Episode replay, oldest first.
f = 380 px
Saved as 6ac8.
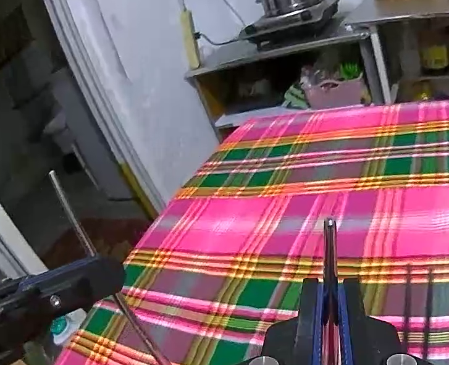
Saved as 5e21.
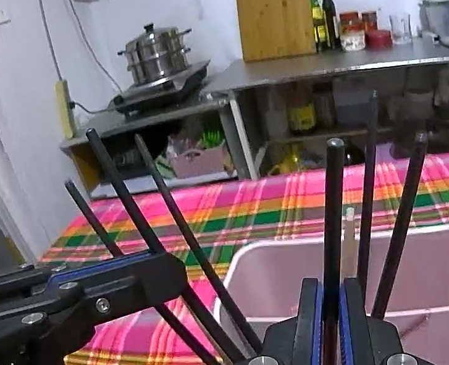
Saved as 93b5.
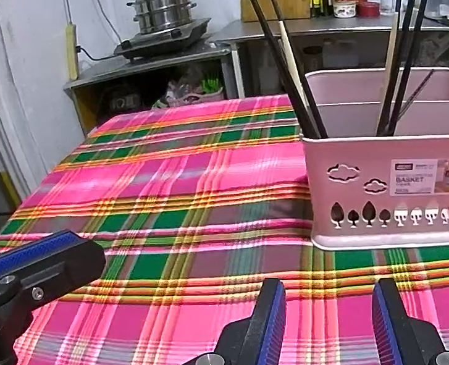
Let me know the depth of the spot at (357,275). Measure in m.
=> about 0.30 m
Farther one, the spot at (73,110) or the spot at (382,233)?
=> the spot at (73,110)
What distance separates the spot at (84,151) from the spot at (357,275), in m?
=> about 0.58 m
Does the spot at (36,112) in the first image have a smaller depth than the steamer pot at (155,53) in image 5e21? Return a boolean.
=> false
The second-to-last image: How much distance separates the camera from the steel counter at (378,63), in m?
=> about 1.09 m
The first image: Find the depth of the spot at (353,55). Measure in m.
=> about 1.22 m
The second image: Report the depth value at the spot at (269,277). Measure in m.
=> about 0.24 m
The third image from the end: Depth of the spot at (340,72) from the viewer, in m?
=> about 1.27 m
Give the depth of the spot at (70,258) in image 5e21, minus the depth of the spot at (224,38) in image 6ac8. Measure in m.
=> -1.10 m
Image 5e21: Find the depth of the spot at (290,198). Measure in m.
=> about 0.55 m
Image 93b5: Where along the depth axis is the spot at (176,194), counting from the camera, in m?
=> about 0.48 m
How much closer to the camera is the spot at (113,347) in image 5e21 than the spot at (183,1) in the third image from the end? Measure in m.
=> 1.06 m
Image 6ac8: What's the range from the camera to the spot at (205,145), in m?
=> about 1.65 m
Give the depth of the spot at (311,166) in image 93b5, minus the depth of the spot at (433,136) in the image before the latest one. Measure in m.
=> -0.90 m
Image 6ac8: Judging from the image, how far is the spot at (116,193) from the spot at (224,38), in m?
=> about 1.12 m
